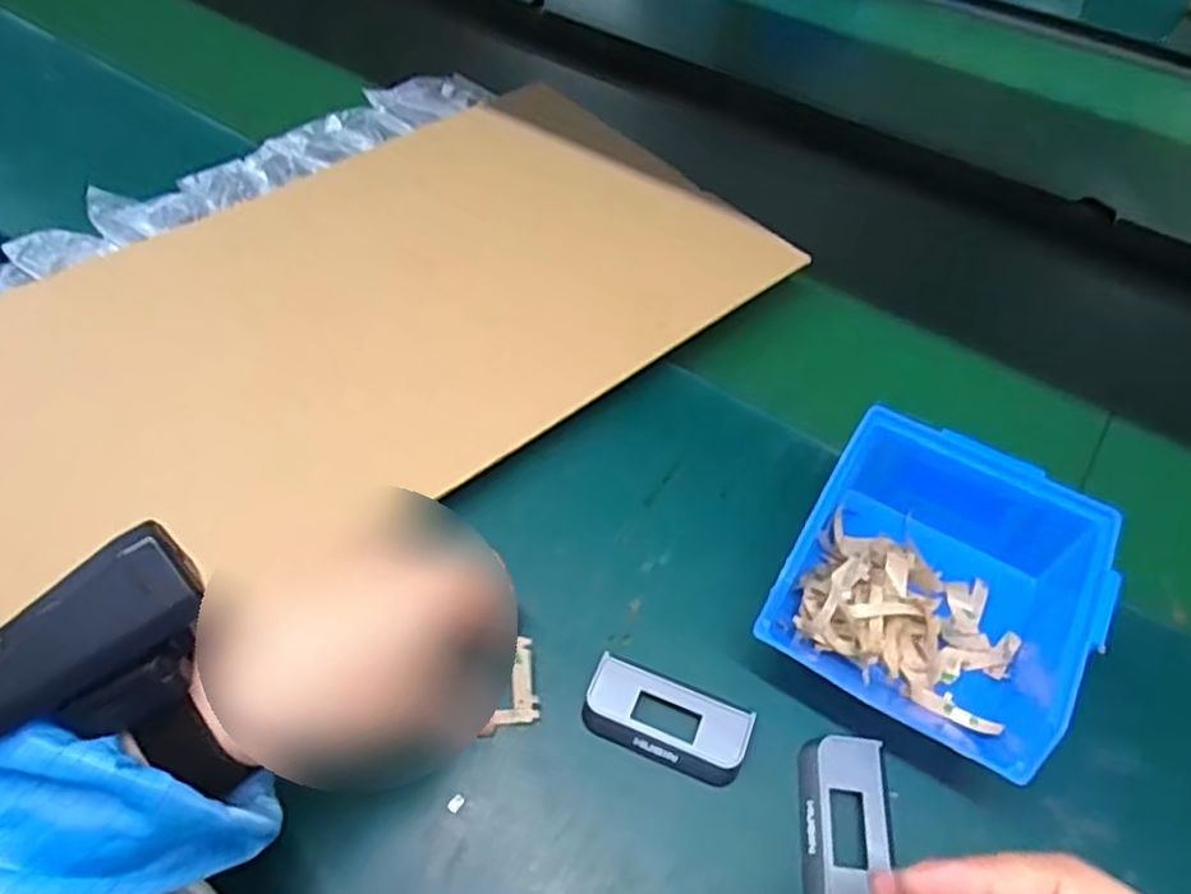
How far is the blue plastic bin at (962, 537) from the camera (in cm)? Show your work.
Edges: (816, 499), (1103, 650)
Physical span ≈ 15.4 cm
Span in pixels = √((1103 - 816)² + (650 - 499)²) = 324 px
Focal length ≈ 770 px
Depth = focal length · physical span / span in pixels = 770 · 15.4 / 324 = 36.6 cm
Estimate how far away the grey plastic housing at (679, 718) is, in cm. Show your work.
Edges: (586, 689), (746, 754)
Physical span ≈ 7.9 cm
Span in pixels = √((746 - 586)² + (754 - 689)²) = 173 px
Depth = focal length · physical span / span in pixels = 770 · 7.9 / 173 = 35.2 cm
